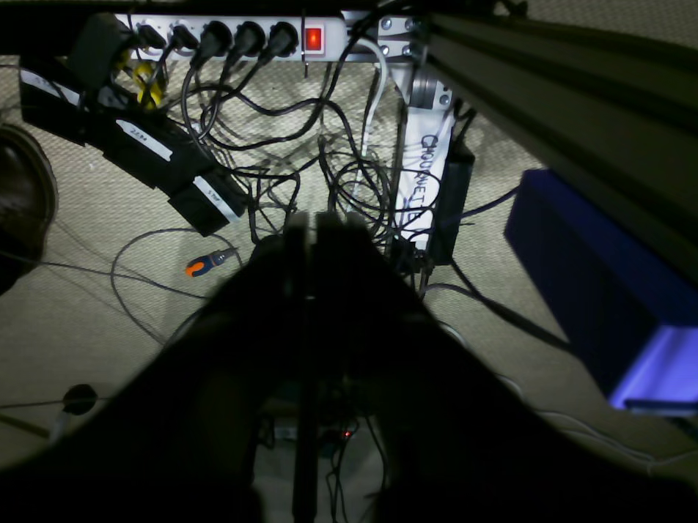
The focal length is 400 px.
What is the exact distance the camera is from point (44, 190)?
0.715 m

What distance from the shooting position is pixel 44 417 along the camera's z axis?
115.3cm

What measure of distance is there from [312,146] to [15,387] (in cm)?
112.1

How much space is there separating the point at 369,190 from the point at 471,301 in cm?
37.5

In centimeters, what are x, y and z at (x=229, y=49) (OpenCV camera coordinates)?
(-16.1, -28.5, 52.7)

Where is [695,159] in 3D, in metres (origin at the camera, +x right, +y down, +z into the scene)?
(0.126, -0.037, 0.151)

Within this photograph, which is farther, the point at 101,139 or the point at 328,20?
the point at 101,139

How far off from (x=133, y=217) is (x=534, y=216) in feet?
2.581

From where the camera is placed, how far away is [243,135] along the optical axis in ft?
2.295

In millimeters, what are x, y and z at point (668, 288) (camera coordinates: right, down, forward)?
(113, 9, 146)

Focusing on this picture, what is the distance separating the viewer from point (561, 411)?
1.130 m

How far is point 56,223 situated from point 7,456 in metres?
1.039

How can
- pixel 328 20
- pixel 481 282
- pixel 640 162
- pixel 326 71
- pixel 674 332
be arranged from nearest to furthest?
pixel 674 332 → pixel 640 162 → pixel 328 20 → pixel 326 71 → pixel 481 282

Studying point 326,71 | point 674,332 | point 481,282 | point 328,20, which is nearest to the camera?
point 674,332

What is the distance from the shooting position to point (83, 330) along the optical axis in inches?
37.77

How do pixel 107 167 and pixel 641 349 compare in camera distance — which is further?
pixel 107 167

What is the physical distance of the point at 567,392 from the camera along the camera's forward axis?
108.5 cm

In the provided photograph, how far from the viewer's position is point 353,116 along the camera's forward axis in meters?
0.681

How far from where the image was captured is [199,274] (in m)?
0.839

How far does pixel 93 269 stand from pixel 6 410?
70.2 centimetres

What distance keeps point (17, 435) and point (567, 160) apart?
1.647 m

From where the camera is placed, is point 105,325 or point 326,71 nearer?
point 326,71

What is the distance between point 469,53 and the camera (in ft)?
1.233
